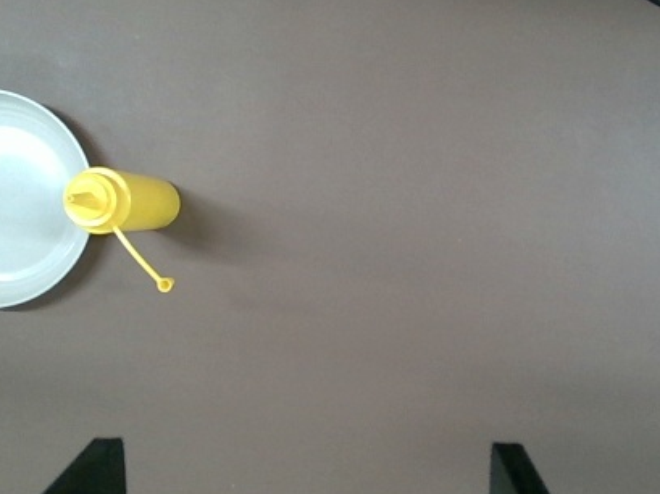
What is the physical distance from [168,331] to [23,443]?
17.8 cm

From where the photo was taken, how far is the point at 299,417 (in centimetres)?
59.9

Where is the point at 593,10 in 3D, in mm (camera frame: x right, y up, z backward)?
(246, 221, -565)

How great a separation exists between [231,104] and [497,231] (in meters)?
0.276

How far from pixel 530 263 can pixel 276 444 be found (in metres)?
0.295

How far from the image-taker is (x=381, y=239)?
1.916ft

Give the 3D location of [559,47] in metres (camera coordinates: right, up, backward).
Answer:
(0.214, 0.186, -0.568)

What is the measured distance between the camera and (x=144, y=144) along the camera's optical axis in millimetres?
587

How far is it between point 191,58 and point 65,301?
25.7 cm

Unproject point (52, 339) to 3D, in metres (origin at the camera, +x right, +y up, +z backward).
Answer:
(-0.263, -0.088, -0.603)

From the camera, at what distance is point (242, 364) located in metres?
0.597

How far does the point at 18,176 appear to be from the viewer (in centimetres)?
58.8

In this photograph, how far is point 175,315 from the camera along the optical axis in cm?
59.7

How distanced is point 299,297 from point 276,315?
27 millimetres

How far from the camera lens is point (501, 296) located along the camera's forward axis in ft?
1.916

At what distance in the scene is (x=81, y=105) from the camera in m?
0.587

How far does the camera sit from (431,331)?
0.588 meters

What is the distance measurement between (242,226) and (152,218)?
98 millimetres
